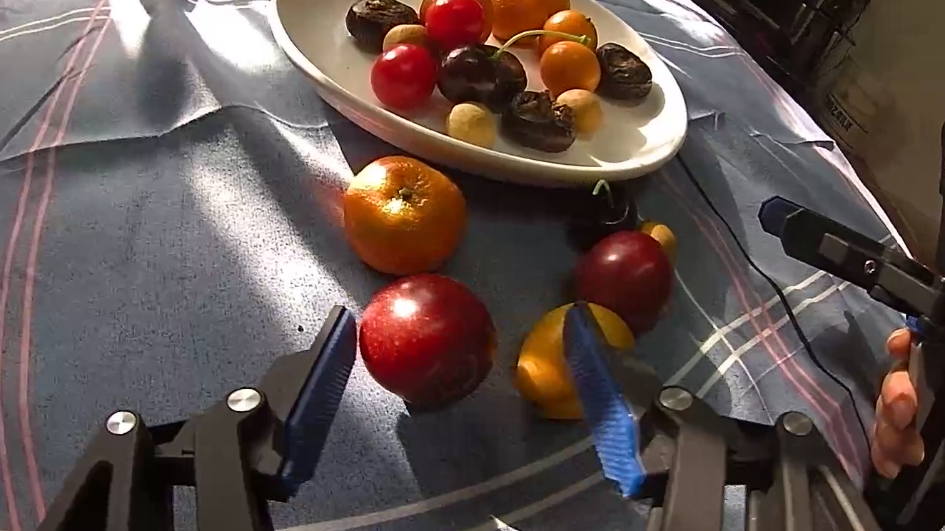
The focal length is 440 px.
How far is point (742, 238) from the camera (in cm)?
23.2
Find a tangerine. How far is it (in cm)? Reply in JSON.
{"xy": [404, 215], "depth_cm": 14.1}
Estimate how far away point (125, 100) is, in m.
0.168
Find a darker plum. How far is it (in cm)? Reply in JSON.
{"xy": [624, 281], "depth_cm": 14.1}
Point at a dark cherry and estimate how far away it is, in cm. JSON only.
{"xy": [606, 213], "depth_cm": 17.6}
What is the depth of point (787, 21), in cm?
109.6
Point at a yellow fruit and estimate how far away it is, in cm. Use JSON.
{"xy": [545, 367], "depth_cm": 12.0}
